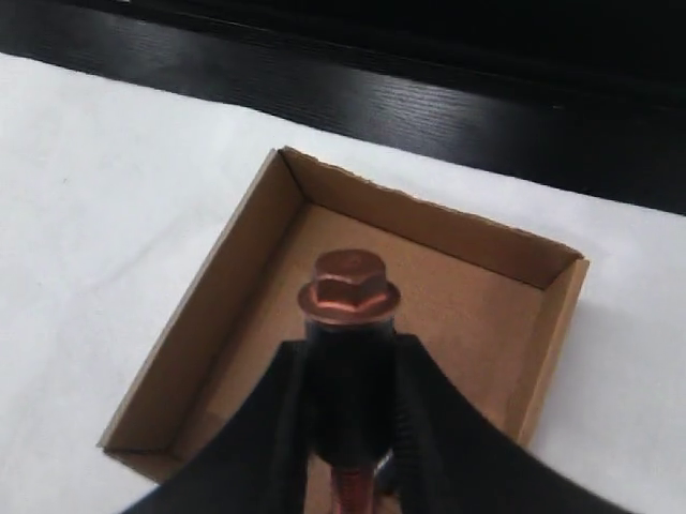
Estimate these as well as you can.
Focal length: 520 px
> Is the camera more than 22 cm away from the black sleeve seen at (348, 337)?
Nope.
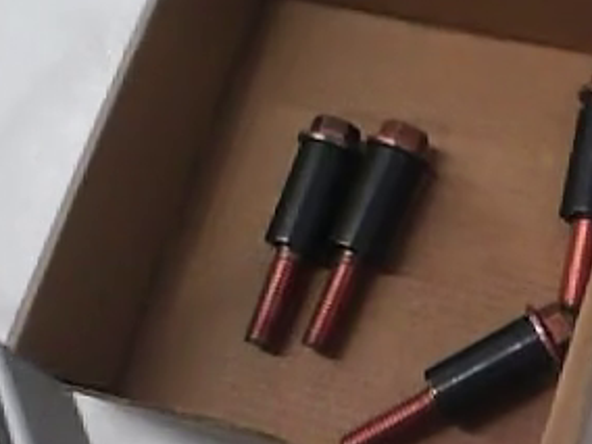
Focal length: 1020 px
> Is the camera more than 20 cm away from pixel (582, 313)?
Yep.
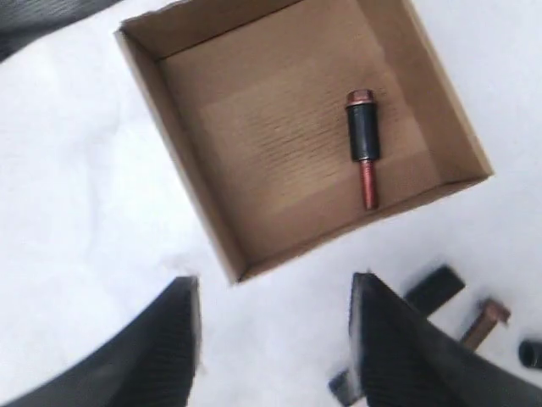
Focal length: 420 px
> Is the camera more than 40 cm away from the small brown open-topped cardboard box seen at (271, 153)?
Nope.
